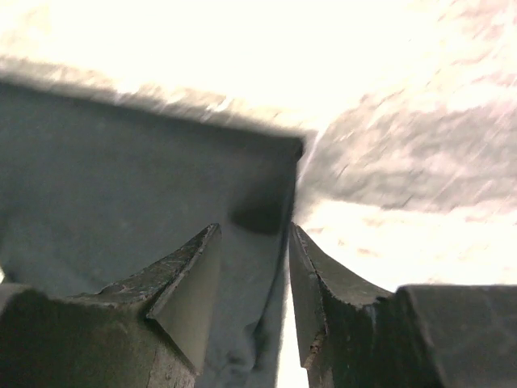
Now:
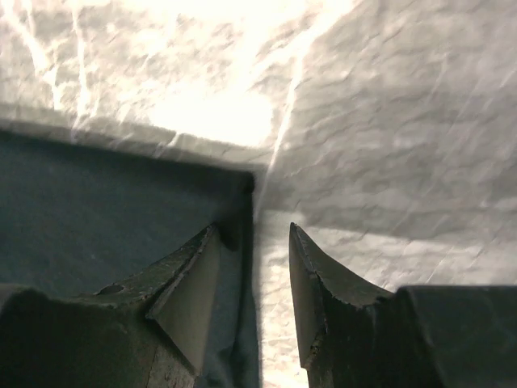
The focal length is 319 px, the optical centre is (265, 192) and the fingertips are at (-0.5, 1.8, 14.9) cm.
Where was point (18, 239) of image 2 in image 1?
[44, 208]
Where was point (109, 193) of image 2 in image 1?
[151, 157]
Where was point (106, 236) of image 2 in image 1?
[140, 204]
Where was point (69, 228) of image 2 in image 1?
[101, 195]
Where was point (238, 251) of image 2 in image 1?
[280, 220]
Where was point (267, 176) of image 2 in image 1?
[317, 141]
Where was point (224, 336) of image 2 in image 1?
[252, 310]
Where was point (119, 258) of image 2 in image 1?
[150, 228]
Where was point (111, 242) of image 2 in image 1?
[144, 211]
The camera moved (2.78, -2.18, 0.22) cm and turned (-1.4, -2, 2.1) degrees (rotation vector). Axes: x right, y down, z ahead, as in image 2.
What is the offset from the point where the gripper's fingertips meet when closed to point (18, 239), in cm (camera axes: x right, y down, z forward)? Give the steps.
Match in image 1: (44, 208)
Lens distortion: small
Corrected for the turn = (44, 208) rotated by (1.4, 2, -2.1) degrees = (61, 208)
Parallax in x = 61 − 18 = 43 px
Pixels from centre = 61 − 265 = -204 px
Depth = (focal length × move right − pixels from centre × move ahead) ÷ parallax = (319 × 2.78 − (-204) × 0.22) ÷ 43 = (886.82 − (-44.88)) ÷ 43 = 931.7 ÷ 43 = 21.7 cm
Right of the camera ≈ -17.1 cm
Down from the camera ≈ 3.3 cm
From the fingertips = (right, down, depth) − fingertips = (-17.1, 3.3, 21.7) − (-0.5, 1.8, 14.9) = (-16.6, 1.5, 6.8) cm
Between the fingers? no
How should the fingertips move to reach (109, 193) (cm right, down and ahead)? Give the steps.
Match in image 1: (151, 157)
Lens distortion: small
Corrected for the turn = (151, 157) rotated by (1.4, 2, -2.1) degrees = (162, 154)
Parallax in x = 162 − 109 = 53 px
Pixels from centre = 162 − 265 = -103 px
Depth = (focal length × move right − pixels from centre × move ahead) ÷ parallax = (319 × 2.78 − (-103) × 0.22) ÷ 53 = (886.82 − (-22.66)) ÷ 53 = 909.48 ÷ 53 = 17.2 cm
Right of the camera = (x − centre x) × depth ÷ focal length = (109 − 265) × 17.2 ÷ 319 = -8.4 cm
Down from the camera = (y − centre y) × depth ÷ focal length = (193 − 192) × 17.2 ÷ 319 = 0.1 cm
From the fingertips = (right, down, depth) − fingertips = (-8.4, 0.1, 17.2) − (-0.5, 1.8, 14.9) = (-7.9, -1.7, 2.3) cm
Between the fingers? no
